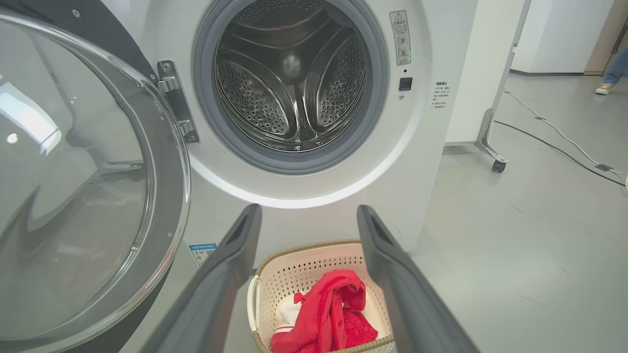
**Question:** Estimate how far from the lens the door seen at (97, 196) is.
**Answer:** 0.255 m.

**Question:** Let me know the depth of point (92, 139).
**Answer:** 0.244 m.

**Question:** what is distance of the clothes seen at (328, 313) to the camera
**Answer:** 0.417 m.

**Question:** Which object has the greater depth, the basket seen at (265, 294) or point (558, 139)?
**Answer:** Point (558, 139).

**Question:** Depth of point (344, 340) from the viewer?
**Answer:** 0.408 m.

**Question:** what is distance of point (217, 119) to the camera
**Answer:** 0.422 m.

**Question:** Estimate depth: point (557, 305).
**Answer:** 0.521 m.

**Question:** i need the depth for point (508, 47)
**Answer:** 0.886 m.

